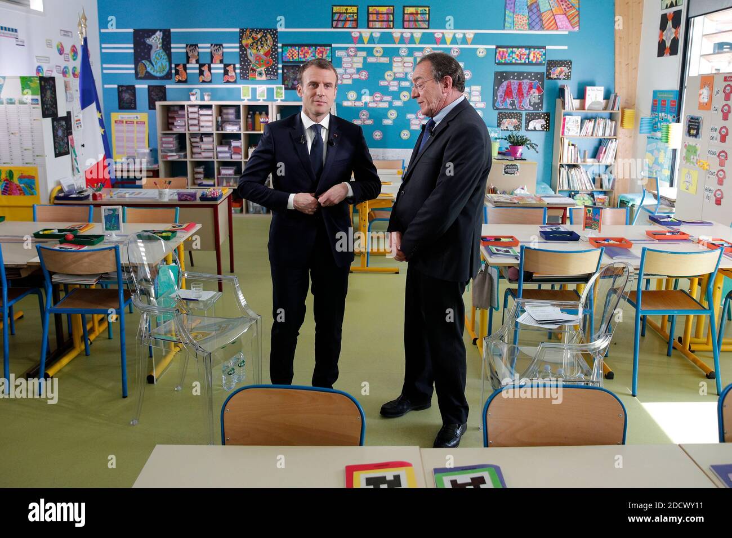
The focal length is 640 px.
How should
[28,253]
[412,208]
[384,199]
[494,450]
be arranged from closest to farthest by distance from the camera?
[494,450] < [412,208] < [28,253] < [384,199]

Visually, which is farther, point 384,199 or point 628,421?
point 384,199

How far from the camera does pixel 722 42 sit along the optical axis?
22.6 ft

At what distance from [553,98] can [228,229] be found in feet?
16.7

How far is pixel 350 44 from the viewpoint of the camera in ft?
29.4

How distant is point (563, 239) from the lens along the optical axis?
14.7 feet

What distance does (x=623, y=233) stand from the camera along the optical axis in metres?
4.75

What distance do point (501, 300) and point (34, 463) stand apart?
12.5 ft

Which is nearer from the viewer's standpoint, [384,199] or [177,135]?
[384,199]

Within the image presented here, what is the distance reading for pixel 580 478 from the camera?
1720mm

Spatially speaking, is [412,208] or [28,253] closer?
[412,208]

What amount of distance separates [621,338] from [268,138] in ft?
10.2

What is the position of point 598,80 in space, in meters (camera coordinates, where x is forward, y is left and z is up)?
(8.93, -3.23, 2.62)

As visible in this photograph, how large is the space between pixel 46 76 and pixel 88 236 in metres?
3.50

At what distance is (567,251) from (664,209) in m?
4.58

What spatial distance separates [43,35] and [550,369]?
22.2ft

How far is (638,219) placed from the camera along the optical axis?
796 cm

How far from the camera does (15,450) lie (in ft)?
10.5

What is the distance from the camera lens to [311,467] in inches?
69.2

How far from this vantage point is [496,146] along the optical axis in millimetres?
8625

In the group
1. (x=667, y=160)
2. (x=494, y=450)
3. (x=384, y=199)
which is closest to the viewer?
(x=494, y=450)

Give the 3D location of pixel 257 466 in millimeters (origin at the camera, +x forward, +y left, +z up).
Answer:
(1761, 297, -542)

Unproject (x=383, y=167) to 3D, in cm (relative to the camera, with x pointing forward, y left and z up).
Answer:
(794, -21, 126)
